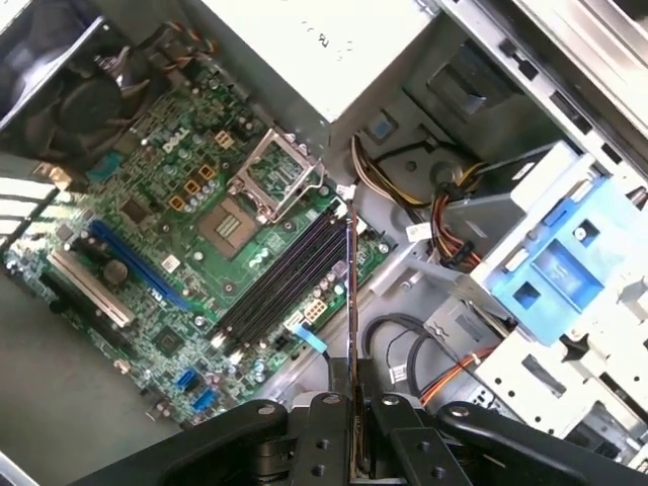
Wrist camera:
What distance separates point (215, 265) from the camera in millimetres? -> 348 mm
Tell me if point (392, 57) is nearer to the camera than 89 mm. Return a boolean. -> false
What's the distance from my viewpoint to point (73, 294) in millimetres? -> 339 mm
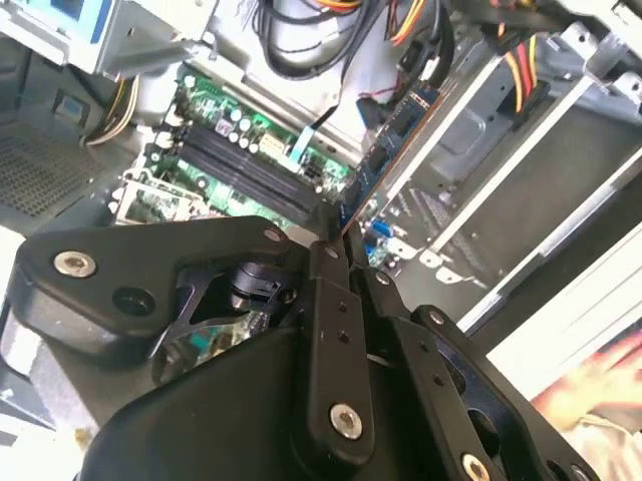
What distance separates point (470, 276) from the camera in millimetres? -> 231 mm
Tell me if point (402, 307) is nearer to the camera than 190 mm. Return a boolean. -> true
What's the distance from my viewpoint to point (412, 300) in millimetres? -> 334 mm
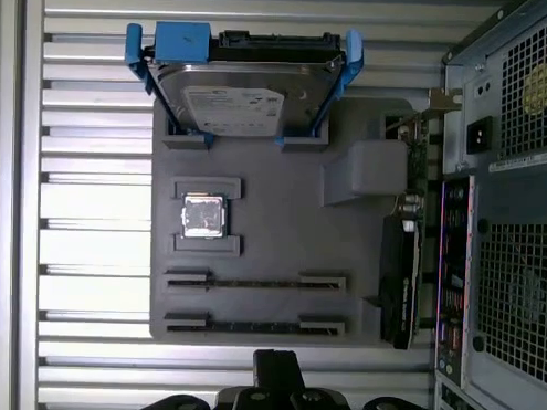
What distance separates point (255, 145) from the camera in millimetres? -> 364 mm
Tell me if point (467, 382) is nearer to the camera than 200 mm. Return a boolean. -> false
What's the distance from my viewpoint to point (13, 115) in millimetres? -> 357 mm
